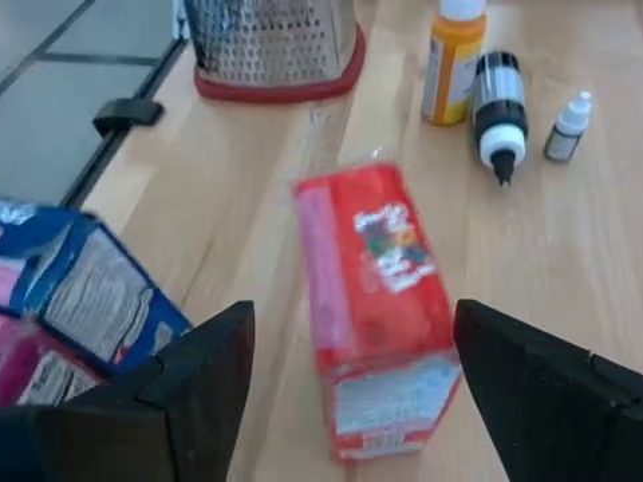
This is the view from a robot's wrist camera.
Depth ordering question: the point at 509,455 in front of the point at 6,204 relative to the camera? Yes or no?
yes
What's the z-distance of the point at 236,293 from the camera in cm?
about 26.4 centimeters
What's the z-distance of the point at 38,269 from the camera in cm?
about 13.4 centimeters
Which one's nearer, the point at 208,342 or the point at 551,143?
the point at 208,342
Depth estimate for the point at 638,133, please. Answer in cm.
about 31.1 centimeters
